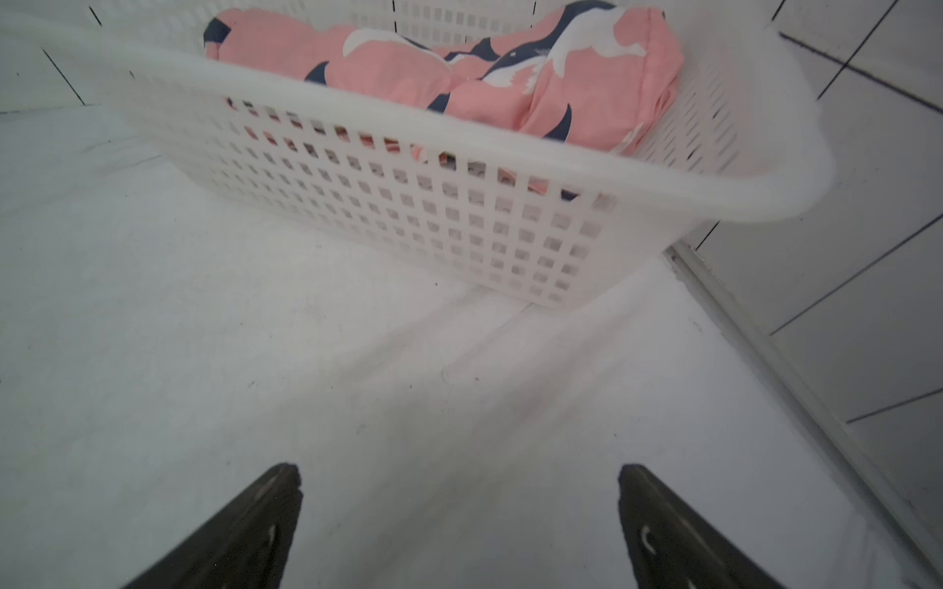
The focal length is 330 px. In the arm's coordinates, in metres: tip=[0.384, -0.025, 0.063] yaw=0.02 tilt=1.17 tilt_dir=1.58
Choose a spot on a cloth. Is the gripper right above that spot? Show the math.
Cloth: pixel (574, 80)
Going straight down, the gripper lands at: (460, 514)
Offset right in the picture ≈ 0.063 m
Offset up in the picture ≈ 0.194 m
Picture right, in the arm's axes = (cos(yaw), sin(yaw)) = (cos(0.02), sin(0.02)) = (1.000, 0.020)
Picture up, in the arm's axes = (-sin(yaw), cos(yaw)) = (-0.020, 1.000)
Move = offset right * picture right + offset up * picture up = 0.063 * (1.000, 0.020) + 0.194 * (-0.020, 1.000) = (0.059, 0.195) m
Target = tip + move = (0.384, -0.025) + (0.059, 0.195) = (0.443, 0.170) m
Length of the move = sqrt(0.059^2 + 0.195^2) = 0.204 m
Lined up (within 0.02 m)? 0.204 >= 0.02, so no
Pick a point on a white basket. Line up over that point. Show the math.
White basket: pixel (394, 195)
Going straight down, the gripper lands at: (460, 514)
Offset right in the picture ≈ -0.034 m
Offset up in the picture ≈ 0.110 m
Picture right, in the arm's axes = (cos(yaw), sin(yaw)) = (cos(0.02), sin(0.02)) = (1.000, 0.020)
Picture up, in the arm's axes = (-sin(yaw), cos(yaw)) = (-0.020, 1.000)
Move = offset right * picture right + offset up * picture up = -0.034 * (1.000, 0.020) + 0.110 * (-0.020, 1.000) = (-0.036, 0.109) m
Target = tip + move = (0.384, -0.025) + (-0.036, 0.109) = (0.348, 0.084) m
Length of the move = sqrt((-0.036)^2 + 0.109^2) = 0.115 m
Lined up to begin with (within 0.02 m)? 0.115 >= 0.02, so no
